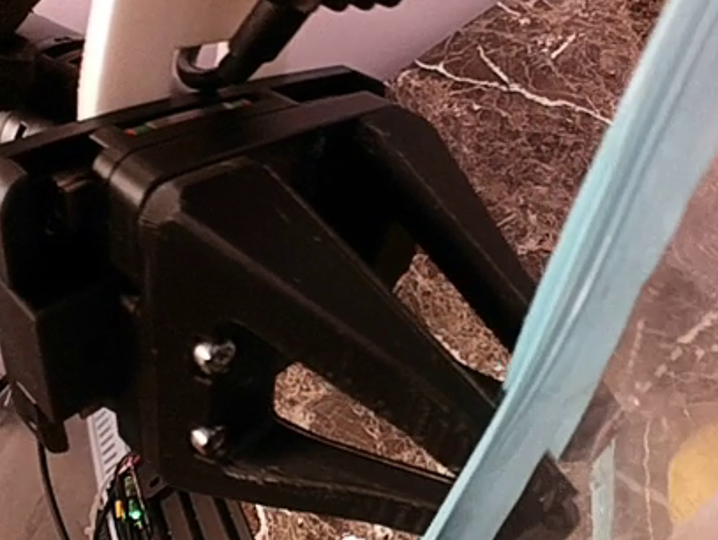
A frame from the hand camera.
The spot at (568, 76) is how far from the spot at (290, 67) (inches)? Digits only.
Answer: 11.1
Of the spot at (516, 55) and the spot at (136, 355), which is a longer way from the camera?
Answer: spot at (516, 55)
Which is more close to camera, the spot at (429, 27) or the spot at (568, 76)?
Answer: spot at (568, 76)
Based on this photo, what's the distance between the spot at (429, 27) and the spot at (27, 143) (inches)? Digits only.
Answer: 24.6
